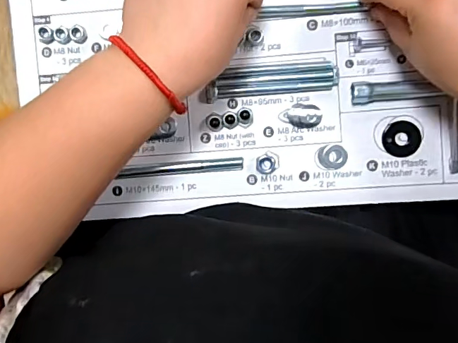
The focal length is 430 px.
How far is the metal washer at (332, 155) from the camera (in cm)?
35.5
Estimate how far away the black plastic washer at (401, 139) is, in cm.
34.9
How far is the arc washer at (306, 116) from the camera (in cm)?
35.3
